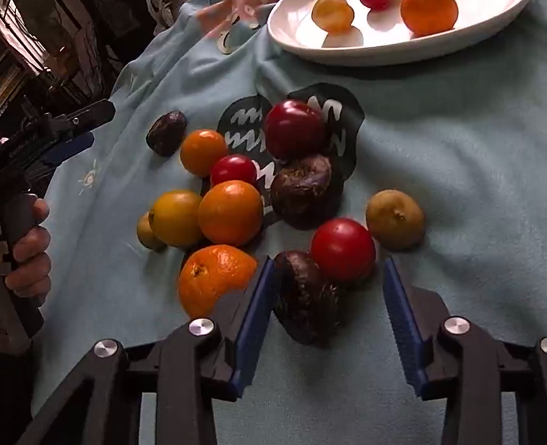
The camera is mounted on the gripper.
- The red fruit near (343,249) or pixel (402,325): which one is nearer the camera?
- Pixel (402,325).
- Kindly provide the distance between pixel (364,300) and the red fruit near (343,249). Measure in inches.
- 1.1 inches.
- Which is farther out, pixel (396,109) or pixel (171,79)?
- Pixel (171,79).
- How far away from the viewer does pixel (545,68) sit? Measure in inches.
- 5.4 inches.
- Which is farther out, pixel (348,61) or pixel (509,82)?
- Pixel (348,61).
- what is distance of pixel (364,300) to the camera
Measure in inches.
- 5.7 inches.
- Tell me the distance between pixel (171,79) and pixel (348,61). Measure in inches.
- 9.4 inches.
